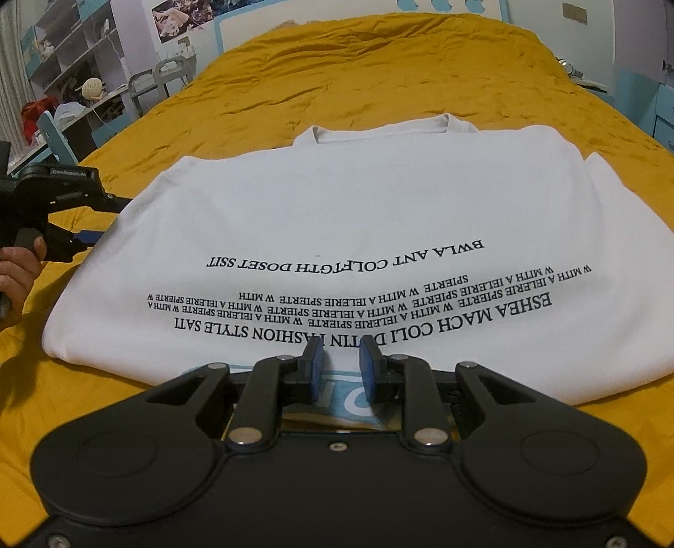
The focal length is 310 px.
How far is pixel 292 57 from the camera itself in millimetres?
972

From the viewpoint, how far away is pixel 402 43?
0.951 metres

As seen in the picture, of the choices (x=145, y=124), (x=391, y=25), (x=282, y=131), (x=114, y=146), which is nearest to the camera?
(x=282, y=131)

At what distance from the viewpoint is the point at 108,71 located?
46.88 inches

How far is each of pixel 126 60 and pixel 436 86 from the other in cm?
165.5

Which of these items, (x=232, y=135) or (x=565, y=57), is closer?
(x=232, y=135)

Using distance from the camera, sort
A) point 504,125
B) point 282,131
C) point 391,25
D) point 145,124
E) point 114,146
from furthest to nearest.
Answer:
point 391,25 > point 145,124 > point 114,146 > point 282,131 > point 504,125

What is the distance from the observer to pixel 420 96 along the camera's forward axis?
0.497 meters

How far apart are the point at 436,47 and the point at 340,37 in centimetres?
37.2

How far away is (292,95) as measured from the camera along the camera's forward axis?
0.703 metres

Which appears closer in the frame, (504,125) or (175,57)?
(504,125)

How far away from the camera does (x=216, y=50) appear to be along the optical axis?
4.117 feet

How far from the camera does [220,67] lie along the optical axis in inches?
39.70

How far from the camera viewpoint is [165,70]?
3.702 feet

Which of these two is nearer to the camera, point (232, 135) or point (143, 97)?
point (232, 135)

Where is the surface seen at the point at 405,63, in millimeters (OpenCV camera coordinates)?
(222, -708, 869)

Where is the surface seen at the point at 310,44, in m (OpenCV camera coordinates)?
(-0.112, -0.870, 0.959)

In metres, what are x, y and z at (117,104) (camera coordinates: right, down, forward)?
(-1.177, -0.887, 1.153)

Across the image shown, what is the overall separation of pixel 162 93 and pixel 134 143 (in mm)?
850

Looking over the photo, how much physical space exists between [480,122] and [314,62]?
87.6cm

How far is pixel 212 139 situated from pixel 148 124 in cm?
48.7

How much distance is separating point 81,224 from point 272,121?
0.381 metres

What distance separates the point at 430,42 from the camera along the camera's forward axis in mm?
924
